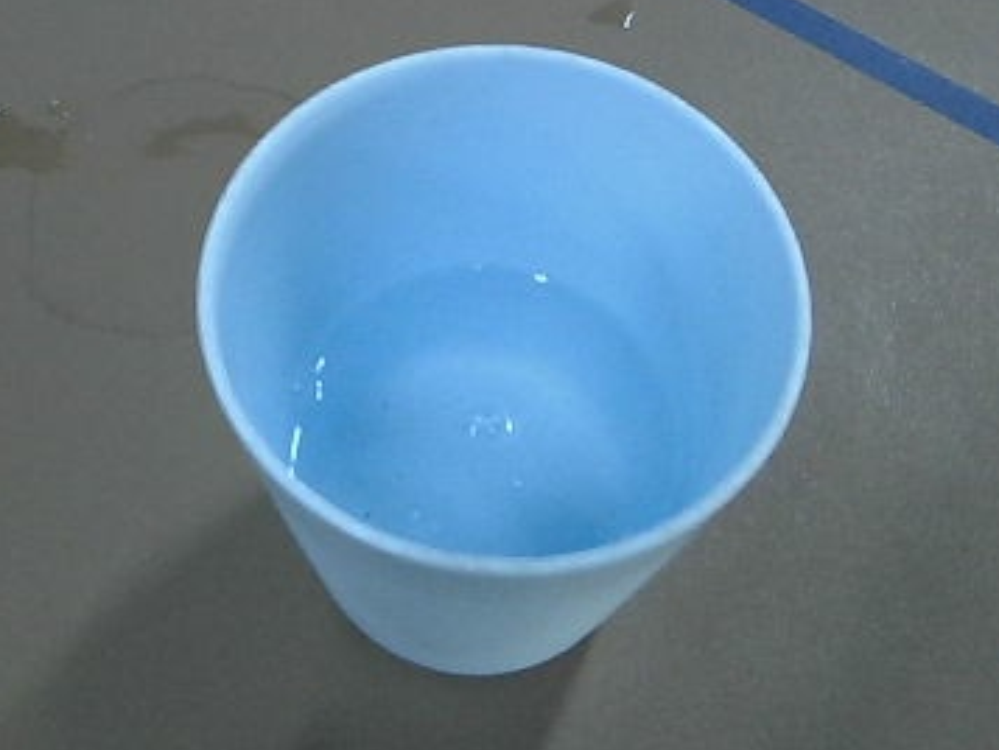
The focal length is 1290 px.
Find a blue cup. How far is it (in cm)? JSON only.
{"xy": [505, 303], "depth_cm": 22.2}
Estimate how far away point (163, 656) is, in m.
0.22
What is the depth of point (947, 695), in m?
0.22
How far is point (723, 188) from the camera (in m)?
0.18
